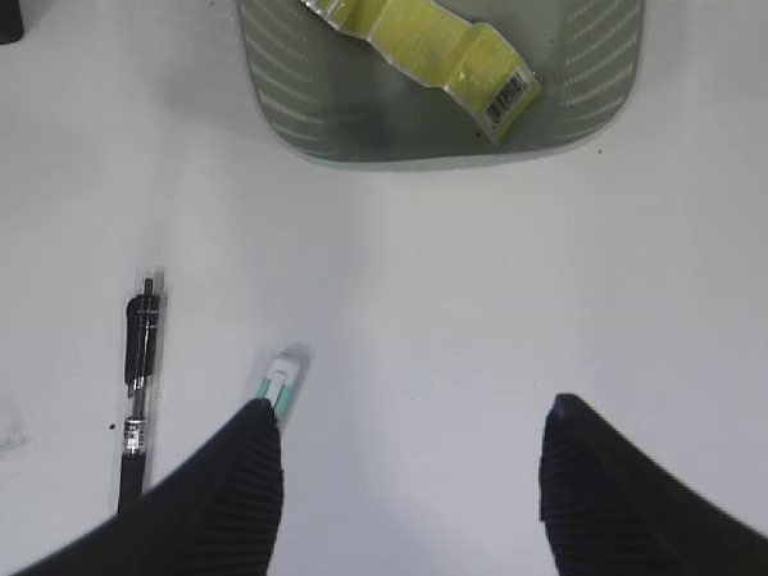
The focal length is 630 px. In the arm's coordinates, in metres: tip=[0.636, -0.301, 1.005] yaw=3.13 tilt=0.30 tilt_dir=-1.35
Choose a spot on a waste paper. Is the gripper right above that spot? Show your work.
Waste paper: at (423, 42)
Spot straight below the gripper: (426, 277)
Offset right in the picture ≈ -0.002 m
Offset up in the picture ≈ 0.119 m
Picture right, in the arm's axes = (cos(yaw), sin(yaw)) = (cos(3.13), sin(3.13)) = (-1.000, 0.012)
Picture up, in the arm's axes = (-sin(yaw), cos(yaw)) = (-0.012, -1.000)
Move = offset right * picture right + offset up * picture up = -0.002 * (-1.000, 0.012) + 0.119 * (-0.012, -1.000) = (0.001, -0.119) m
Goal = tip + move = (0.636, -0.301) + (0.001, -0.119) = (0.637, -0.420) m
Distance to move = sqrt(0.001^2 + (-0.119)^2) = 0.119 m
Lined up (within 0.02 m)? 0.119 >= 0.02, so no
